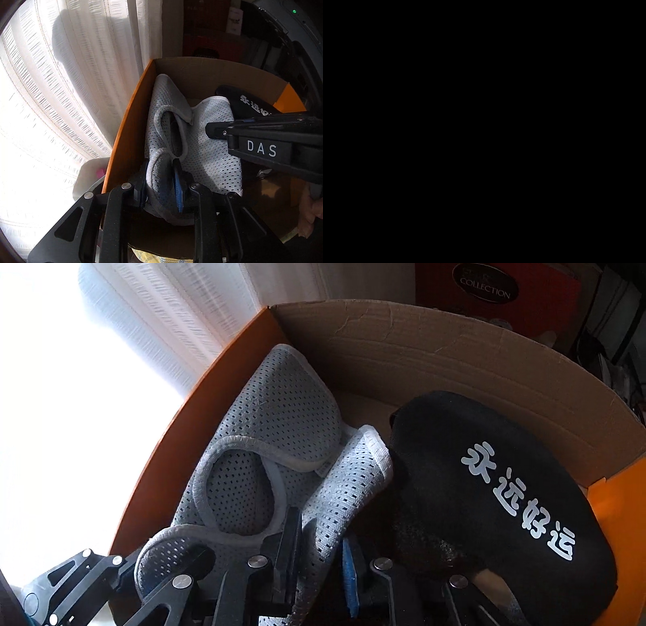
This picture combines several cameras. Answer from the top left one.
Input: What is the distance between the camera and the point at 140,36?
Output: 15.3 cm
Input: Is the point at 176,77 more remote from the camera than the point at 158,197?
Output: yes
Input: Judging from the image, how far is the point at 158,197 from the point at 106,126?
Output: 25.3 cm
